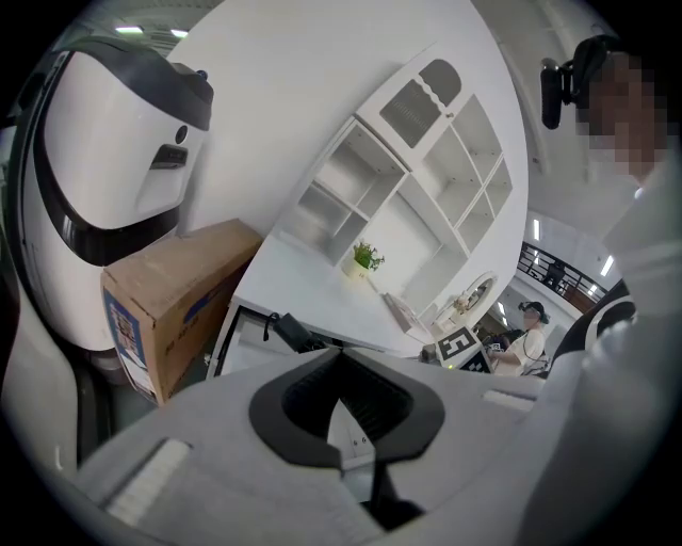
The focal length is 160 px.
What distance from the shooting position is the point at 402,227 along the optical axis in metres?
0.944

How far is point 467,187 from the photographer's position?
742 millimetres

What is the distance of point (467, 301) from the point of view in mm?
1390

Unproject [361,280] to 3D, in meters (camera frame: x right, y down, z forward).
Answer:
(0.100, 0.051, 0.798)

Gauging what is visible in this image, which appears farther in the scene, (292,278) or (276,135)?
(276,135)

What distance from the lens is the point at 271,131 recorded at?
1.807ft

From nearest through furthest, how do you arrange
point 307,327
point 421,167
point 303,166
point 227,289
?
point 307,327
point 227,289
point 303,166
point 421,167

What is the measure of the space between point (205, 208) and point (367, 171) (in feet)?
2.732

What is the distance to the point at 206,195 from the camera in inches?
23.30

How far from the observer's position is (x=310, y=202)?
2.492ft

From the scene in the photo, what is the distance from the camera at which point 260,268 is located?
349mm

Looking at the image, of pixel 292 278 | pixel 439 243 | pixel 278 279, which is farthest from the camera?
pixel 439 243

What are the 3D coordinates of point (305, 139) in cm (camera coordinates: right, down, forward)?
(-16.5, -59.9, 59.9)

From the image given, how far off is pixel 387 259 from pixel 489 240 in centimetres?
120.6

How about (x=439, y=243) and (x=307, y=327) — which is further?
(x=439, y=243)

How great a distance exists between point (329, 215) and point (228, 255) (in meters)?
0.538

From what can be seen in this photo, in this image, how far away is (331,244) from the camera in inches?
31.58

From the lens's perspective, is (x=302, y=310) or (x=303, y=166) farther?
(x=303, y=166)

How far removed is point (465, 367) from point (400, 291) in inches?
42.47

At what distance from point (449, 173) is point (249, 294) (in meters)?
1.176

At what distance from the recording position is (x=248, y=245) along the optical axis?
0.559 metres

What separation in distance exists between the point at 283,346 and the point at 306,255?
34.5 centimetres

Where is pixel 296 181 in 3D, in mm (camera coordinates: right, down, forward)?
(-209, -416, 678)
